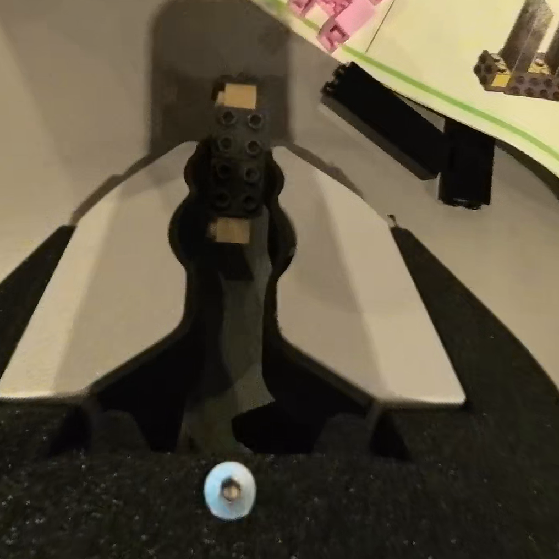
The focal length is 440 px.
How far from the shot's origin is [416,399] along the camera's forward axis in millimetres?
70

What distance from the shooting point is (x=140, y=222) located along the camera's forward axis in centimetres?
9.1

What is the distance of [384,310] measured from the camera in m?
0.081

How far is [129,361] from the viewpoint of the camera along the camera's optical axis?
0.069 metres

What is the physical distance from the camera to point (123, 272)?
0.268 ft

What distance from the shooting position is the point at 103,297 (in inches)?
3.05

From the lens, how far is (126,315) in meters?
0.075

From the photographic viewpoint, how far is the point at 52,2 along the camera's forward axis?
0.118m

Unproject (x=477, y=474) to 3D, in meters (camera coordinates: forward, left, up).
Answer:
(0.064, -0.024, -0.022)

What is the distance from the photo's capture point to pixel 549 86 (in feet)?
0.516

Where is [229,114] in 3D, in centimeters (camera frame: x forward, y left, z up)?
(12.3, 1.5, 4.9)
